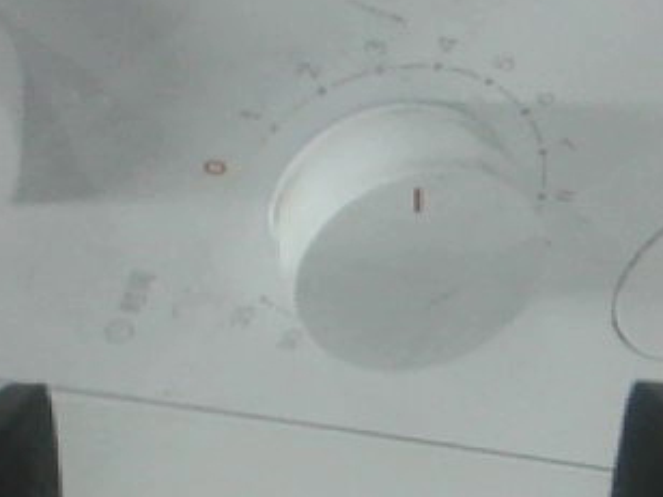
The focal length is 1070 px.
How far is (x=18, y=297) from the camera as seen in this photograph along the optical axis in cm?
15.8

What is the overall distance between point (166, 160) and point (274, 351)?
42 millimetres

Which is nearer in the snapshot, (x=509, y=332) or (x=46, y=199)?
(x=46, y=199)

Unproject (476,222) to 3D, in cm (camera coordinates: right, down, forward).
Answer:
(2.0, -0.4, 14.5)

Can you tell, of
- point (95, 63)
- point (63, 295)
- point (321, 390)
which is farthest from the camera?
point (321, 390)

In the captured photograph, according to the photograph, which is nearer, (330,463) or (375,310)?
(375,310)

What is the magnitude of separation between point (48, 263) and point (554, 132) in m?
0.08

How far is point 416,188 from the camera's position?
0.14 m

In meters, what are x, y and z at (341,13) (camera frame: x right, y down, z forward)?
(0.001, -0.031, 0.139)

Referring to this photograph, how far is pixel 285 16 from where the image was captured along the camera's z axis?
13.8 cm

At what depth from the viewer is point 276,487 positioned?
19.7cm

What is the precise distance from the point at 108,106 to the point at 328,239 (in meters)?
0.03

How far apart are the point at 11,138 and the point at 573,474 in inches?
5.30

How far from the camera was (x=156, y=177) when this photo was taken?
5.87 inches

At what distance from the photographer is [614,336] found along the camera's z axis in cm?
19.0

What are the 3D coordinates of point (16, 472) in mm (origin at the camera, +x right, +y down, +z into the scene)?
(-31, 22, 109)

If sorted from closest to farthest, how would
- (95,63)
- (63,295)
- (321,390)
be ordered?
(95,63) < (63,295) < (321,390)

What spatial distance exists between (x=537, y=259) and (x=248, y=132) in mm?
44

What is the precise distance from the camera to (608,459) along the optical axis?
0.21 meters

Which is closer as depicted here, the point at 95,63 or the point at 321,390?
the point at 95,63

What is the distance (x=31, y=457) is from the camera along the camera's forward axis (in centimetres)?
11.5

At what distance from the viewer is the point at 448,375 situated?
187 mm

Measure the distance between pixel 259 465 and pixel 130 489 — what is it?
0.89 inches
